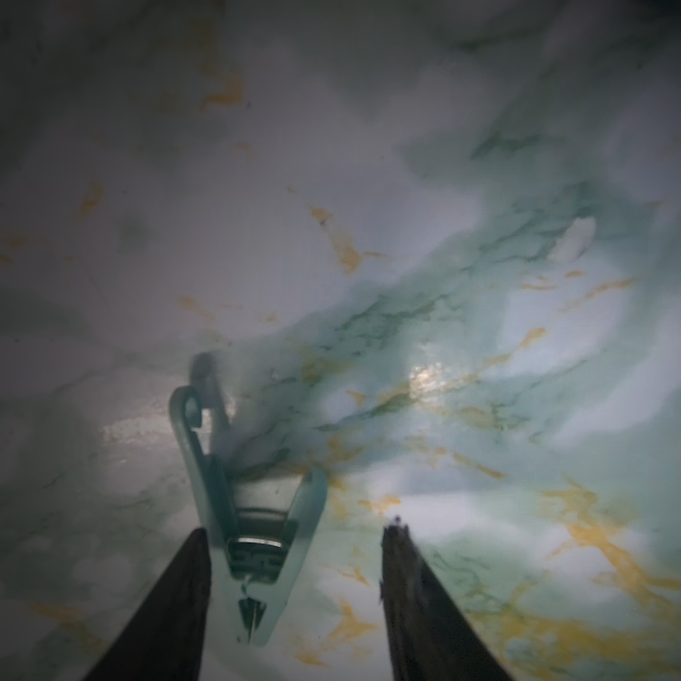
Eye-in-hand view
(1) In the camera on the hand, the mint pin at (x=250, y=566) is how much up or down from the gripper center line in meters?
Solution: 0.02 m down
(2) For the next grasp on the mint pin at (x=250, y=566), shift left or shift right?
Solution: left
